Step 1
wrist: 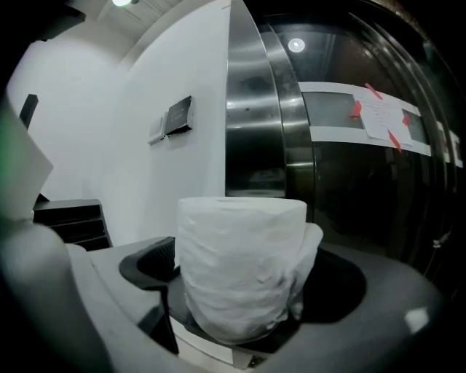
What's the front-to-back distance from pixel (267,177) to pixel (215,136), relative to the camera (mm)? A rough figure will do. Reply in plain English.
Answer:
Estimated 78 millimeters.
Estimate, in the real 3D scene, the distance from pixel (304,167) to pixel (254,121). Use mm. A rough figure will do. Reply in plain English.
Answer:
Somewhere around 243 millimeters.
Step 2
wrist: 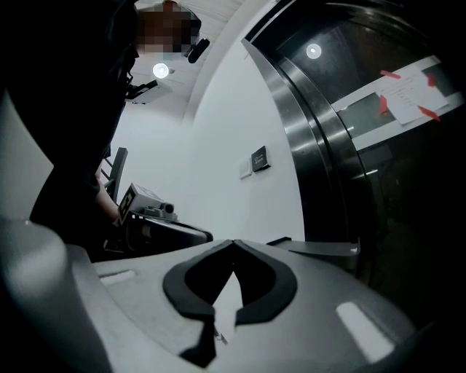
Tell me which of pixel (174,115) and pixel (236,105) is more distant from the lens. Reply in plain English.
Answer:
Pixel (174,115).
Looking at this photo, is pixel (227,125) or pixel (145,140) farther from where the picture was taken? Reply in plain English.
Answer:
Pixel (145,140) lies farther out.
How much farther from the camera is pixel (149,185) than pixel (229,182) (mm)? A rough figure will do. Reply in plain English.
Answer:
That's about 1317 millimeters.
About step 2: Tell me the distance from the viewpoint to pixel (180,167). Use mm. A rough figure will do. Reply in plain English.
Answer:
2346 millimeters.
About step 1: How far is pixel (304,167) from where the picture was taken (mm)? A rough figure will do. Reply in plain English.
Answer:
Around 288 millimeters.
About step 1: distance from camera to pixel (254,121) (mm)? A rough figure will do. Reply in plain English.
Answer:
It's 126 millimeters away.
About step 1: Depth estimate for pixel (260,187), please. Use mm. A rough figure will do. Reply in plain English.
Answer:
I'd say 126 millimeters.
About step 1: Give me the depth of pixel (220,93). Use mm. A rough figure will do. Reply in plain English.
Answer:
Pixel (220,93) sits about 196 millimeters away.
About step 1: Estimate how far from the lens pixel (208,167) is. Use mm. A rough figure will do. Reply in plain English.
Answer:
Pixel (208,167) sits about 206 millimeters away.
